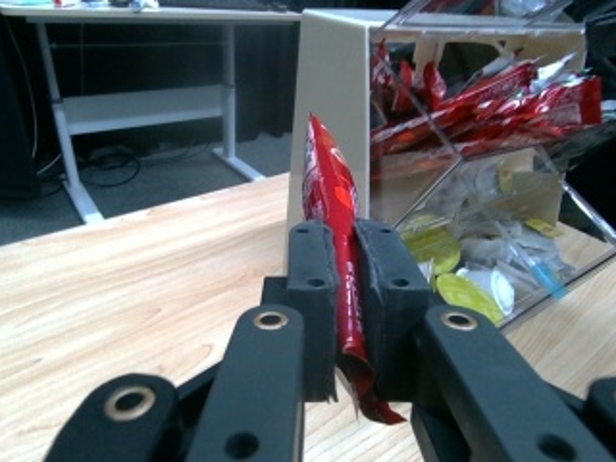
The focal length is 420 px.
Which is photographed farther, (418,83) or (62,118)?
(62,118)

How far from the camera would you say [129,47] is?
1809 millimetres

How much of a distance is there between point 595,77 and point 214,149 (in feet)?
7.02

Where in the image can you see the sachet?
(326, 181)

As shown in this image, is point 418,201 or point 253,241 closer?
point 418,201

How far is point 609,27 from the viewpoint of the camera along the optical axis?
0.944 feet

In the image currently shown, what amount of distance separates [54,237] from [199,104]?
5.516 ft

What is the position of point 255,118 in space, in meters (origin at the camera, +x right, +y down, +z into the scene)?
(-0.312, -0.661, 2.447)

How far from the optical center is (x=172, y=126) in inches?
88.29

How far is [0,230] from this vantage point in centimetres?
150.1

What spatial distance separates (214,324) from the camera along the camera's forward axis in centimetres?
36.9

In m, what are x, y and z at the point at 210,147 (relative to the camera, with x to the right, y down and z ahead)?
(-0.543, -0.467, 2.320)

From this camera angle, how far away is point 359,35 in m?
0.23

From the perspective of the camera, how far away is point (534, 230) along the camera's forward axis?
41.9cm

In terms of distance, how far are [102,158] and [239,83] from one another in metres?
0.82

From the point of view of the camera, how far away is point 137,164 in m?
2.04

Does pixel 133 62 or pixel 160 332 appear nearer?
pixel 160 332

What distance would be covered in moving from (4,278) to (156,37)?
5.736ft
